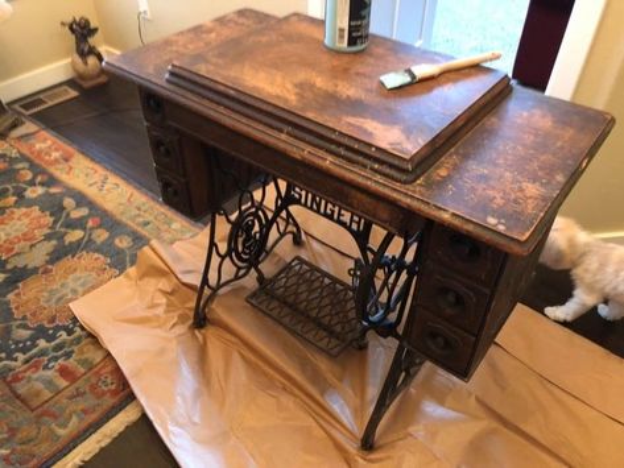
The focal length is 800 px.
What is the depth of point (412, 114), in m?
1.490
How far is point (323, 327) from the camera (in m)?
2.034
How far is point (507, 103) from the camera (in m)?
1.588
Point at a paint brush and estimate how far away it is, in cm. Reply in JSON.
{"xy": [432, 70], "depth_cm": 157.8}
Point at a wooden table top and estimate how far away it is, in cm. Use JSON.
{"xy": [457, 183], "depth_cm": 140.1}
